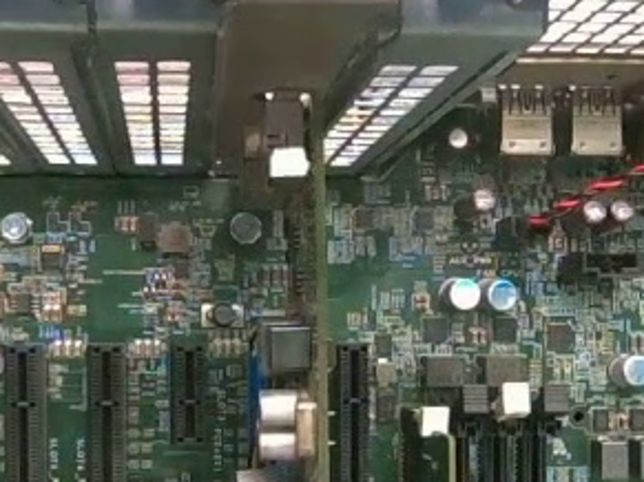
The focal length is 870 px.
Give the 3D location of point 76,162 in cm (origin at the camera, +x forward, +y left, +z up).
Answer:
(20.7, 5.9, 1.9)

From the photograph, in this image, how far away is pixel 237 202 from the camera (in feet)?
0.750

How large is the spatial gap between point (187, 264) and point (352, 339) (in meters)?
0.048

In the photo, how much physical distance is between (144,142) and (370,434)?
0.317 ft

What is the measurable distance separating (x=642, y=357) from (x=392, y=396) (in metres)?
0.066

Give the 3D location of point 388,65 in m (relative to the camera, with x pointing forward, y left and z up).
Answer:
(0.139, -0.010, 0.027)

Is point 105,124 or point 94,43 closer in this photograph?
point 94,43

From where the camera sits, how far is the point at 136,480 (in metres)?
0.216

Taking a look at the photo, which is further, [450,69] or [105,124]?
[105,124]

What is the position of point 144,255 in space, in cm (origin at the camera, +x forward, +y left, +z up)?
(22.3, 4.6, -0.4)

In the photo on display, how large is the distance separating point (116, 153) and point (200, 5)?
83 mm

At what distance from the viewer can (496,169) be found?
240 millimetres

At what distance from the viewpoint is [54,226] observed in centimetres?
22.0

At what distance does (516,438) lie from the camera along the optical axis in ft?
0.753

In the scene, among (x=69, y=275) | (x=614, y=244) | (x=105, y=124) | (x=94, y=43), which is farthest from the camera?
(x=614, y=244)

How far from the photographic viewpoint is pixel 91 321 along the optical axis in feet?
0.718

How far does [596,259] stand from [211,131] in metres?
0.109

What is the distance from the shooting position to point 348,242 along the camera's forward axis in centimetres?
23.2

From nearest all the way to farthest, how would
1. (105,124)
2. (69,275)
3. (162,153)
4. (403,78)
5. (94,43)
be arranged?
(94,43) → (403,78) → (105,124) → (162,153) → (69,275)

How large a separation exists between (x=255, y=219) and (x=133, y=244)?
32 millimetres

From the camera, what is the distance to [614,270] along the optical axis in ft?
0.765

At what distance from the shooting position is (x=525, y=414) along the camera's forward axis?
21.6 centimetres

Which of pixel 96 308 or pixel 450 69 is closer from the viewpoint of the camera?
pixel 450 69
